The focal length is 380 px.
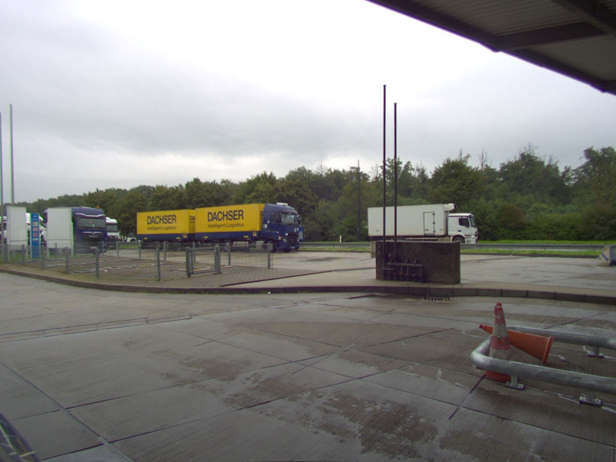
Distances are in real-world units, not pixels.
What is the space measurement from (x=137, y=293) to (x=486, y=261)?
16.2m

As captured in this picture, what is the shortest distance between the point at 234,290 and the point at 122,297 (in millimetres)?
2740

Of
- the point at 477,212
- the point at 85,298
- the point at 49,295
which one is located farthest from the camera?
the point at 477,212

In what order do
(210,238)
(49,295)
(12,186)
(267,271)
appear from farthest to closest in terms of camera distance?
1. (210,238)
2. (12,186)
3. (267,271)
4. (49,295)

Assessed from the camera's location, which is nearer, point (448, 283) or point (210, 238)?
point (448, 283)

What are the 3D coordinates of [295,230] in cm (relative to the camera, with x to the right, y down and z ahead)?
(-109, -4, 3150)

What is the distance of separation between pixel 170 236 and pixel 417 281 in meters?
31.8

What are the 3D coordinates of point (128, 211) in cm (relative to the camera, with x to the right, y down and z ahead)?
(-3177, -336, 6731)

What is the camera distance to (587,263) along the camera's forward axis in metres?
17.3

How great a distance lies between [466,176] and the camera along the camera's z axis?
142 ft

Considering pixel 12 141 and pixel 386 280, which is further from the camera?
pixel 12 141

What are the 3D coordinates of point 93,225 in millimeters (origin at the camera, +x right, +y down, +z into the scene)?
(-16776, -441, 29639)

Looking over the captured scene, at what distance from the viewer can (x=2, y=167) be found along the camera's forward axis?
86.7ft

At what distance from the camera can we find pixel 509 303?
781cm

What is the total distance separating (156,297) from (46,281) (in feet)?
20.6

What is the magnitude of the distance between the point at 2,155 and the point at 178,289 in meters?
25.3

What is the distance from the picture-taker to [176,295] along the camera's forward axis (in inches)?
374

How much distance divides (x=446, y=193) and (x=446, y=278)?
35209mm

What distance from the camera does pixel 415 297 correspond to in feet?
30.3

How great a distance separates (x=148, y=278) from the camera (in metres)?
11.9

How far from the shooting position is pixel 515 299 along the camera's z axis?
8.28 metres

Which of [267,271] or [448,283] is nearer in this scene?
[448,283]

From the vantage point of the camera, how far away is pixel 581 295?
8.00 meters
